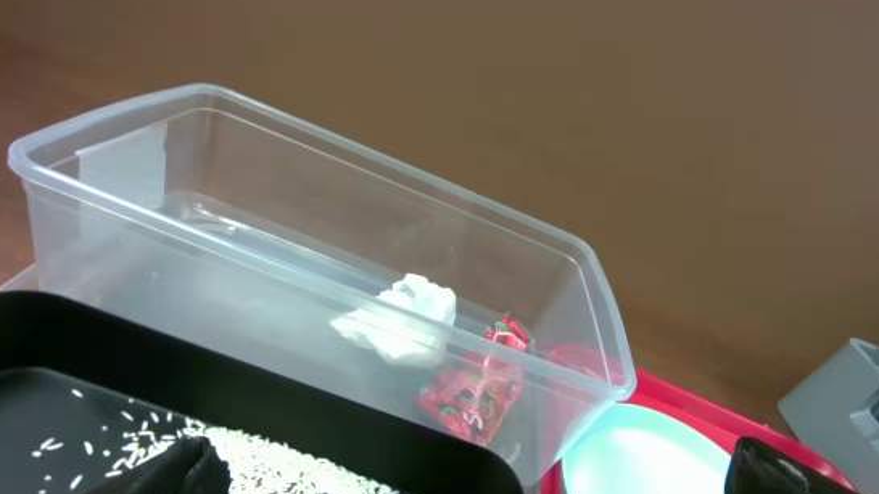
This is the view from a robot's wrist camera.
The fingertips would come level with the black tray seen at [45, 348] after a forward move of 5.6 in.
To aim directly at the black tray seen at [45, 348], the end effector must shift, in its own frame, down.
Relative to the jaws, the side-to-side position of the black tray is 8.4 in to the left.
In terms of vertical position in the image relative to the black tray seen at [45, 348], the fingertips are further down.
